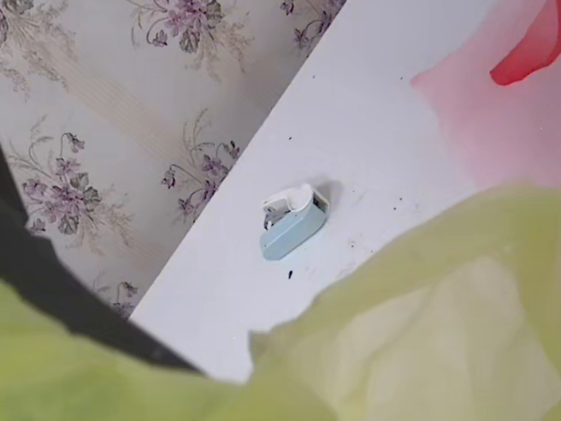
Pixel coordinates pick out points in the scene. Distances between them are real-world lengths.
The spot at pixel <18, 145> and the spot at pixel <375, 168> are thirty-six centimetres apart.
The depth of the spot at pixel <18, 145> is fifty-eight centimetres.
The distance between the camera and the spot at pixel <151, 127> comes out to sixty-five centimetres.
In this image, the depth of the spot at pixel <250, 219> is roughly fifty-seven centimetres.
